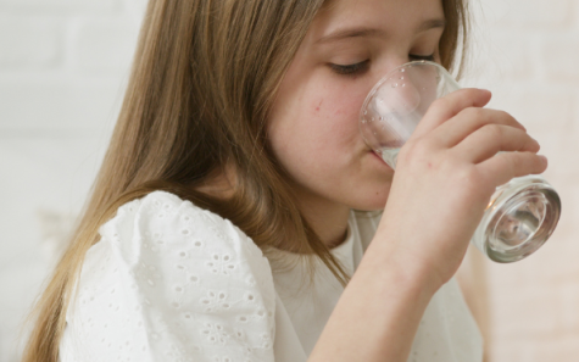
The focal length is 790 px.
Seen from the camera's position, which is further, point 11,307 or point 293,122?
point 11,307

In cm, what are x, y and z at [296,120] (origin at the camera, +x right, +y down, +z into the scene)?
(1, -5, 68)

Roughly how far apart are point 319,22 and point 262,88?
3.0 inches

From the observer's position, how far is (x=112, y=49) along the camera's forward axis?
4.24 feet

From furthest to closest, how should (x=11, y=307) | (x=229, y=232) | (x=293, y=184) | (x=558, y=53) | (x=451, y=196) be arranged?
(x=558, y=53) → (x=11, y=307) → (x=293, y=184) → (x=229, y=232) → (x=451, y=196)

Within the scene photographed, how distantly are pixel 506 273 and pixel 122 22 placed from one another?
2.77 feet

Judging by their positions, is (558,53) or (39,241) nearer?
(39,241)

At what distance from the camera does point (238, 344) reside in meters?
0.57

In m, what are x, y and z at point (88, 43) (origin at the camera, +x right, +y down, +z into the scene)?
(-0.32, -0.22, 1.28)

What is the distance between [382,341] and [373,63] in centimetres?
24

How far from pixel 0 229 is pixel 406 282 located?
0.77 metres

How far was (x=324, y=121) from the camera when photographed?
0.66 metres

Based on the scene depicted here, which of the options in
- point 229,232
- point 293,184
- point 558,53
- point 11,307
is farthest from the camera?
point 558,53

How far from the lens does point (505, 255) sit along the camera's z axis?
55 centimetres

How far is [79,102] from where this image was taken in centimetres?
129

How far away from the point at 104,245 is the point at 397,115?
9.8 inches

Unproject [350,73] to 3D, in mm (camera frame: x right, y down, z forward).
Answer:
(51, -89, 651)

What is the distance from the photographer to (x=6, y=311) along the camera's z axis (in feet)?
3.54

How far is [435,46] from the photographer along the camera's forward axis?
0.71 metres

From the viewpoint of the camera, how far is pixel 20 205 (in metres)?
1.14

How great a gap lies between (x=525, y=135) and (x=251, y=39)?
0.84 ft

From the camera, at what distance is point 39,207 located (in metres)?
1.14

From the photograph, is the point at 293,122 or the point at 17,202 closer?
the point at 293,122
